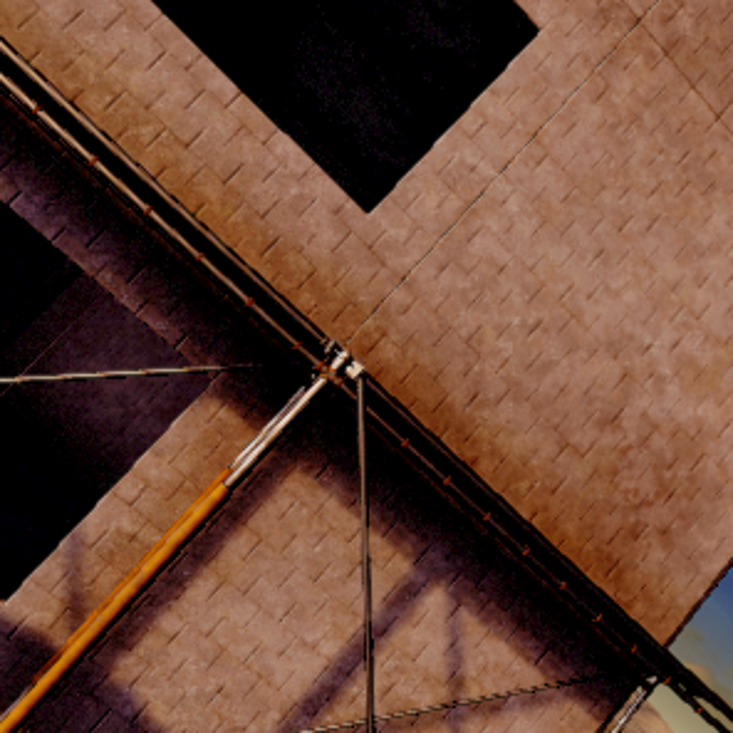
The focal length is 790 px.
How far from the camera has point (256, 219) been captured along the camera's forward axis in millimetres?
6538

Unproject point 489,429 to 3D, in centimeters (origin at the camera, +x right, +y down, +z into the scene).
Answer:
(107, 57, 669)

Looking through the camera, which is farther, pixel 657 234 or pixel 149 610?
pixel 657 234

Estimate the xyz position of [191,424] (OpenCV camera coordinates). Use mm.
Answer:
(-1294, 495, 6353)

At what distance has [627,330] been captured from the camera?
6939 mm

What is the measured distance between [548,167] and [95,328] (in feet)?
43.2

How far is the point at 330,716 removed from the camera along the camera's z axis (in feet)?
20.7

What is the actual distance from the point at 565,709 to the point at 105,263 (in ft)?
17.3

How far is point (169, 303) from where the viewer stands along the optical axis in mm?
6396

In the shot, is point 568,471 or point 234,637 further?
point 568,471

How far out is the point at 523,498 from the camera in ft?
22.0

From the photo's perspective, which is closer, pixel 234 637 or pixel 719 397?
pixel 234 637

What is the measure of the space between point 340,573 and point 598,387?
2762 millimetres

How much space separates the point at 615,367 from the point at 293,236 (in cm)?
295

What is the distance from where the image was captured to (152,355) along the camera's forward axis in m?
18.1

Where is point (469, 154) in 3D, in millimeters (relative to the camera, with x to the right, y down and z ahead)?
(900, -1706, 6830)

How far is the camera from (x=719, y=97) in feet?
23.7

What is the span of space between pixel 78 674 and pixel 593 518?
14.3 ft

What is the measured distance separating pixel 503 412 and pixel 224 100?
10.6 feet

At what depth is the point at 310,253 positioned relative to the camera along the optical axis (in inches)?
259

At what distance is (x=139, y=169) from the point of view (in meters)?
4.71
